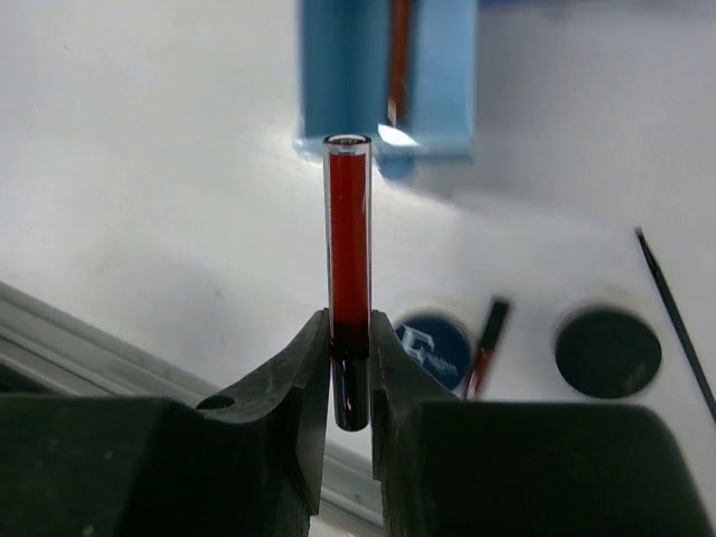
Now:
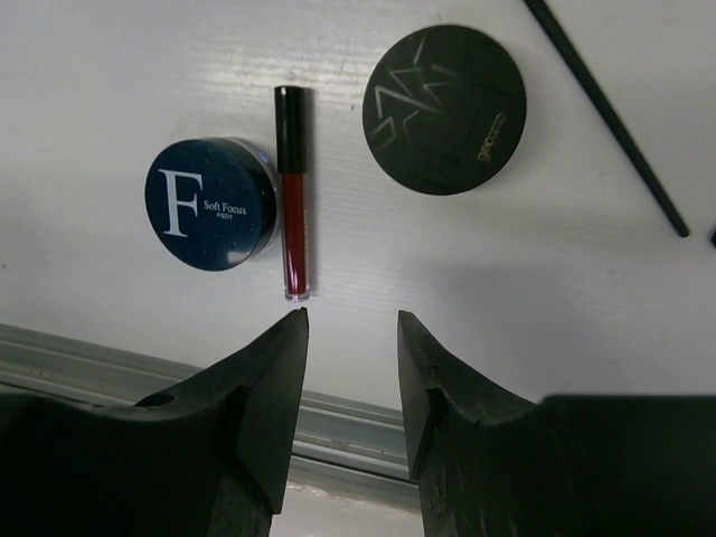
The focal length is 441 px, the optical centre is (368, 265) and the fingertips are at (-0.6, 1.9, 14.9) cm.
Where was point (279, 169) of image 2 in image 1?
[479, 345]
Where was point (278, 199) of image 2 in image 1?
[470, 361]
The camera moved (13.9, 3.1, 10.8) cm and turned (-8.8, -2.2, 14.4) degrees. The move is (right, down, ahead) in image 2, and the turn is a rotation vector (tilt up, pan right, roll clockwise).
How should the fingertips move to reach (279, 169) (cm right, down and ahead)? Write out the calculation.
Match in image 1: (479, 345)
Lens distortion: small
Without the rotation = (479, 345) rotated by (8.8, 2.2, -14.4) degrees = (504, 246)
Parallax in x = 504 - 279 = 225 px
Pixels from centre = 504 - 368 = 136 px
Depth = (focal length * move right - pixels from centre * move ahead) / parallax = (441 * 13.9 - 136 * 10.8) / 225 = (6129.9 - 1468.8) / 225 = 4661.1 / 225 = 20.7 cm
Right of the camera = (x - centre x) * depth / focal length = (279 - 368) * 20.7 / 441 = -4.2 cm
Down from the camera = (y - centre y) * depth / focal length = (169 - 265) * 20.7 / 441 = -4.5 cm
Offset = (right, down, depth) - fingertips = (-4.2, -4.5, 20.7) - (-0.6, 1.9, 14.9) = (-3.6, -6.4, 5.8) cm
If I closed now, would that point be between the fingertips? no
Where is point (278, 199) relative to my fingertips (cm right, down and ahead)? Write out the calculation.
Match in image 1: (470, 361)
Lens distortion: small
Without the rotation = (470, 361) rotated by (8.8, 2.2, -14.4) degrees = (498, 263)
Parallax in x = 498 - 278 = 220 px
Pixels from centre = 498 - 368 = 130 px
Depth = (focal length * move right - pixels from centre * move ahead) / parallax = (441 * 13.9 - 130 * 10.8) / 220 = (6129.9 - 1404) / 220 = 4725.9 / 220 = 21.5 cm
Right of the camera = (x - centre x) * depth / focal length = (278 - 368) * 21.5 / 441 = -4.4 cm
Down from the camera = (y - centre y) * depth / focal length = (199 - 265) * 21.5 / 441 = -3.2 cm
Offset = (right, down, depth) - fingertips = (-4.4, -3.2, 21.5) - (-0.6, 1.9, 14.9) = (-3.8, -5.1, 6.6) cm
If I closed now, would that point be between the fingertips? no
